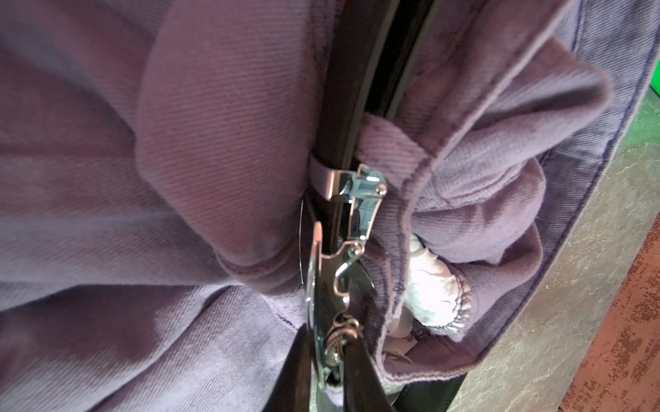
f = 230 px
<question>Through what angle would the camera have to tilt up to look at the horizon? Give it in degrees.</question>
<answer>61</answer>
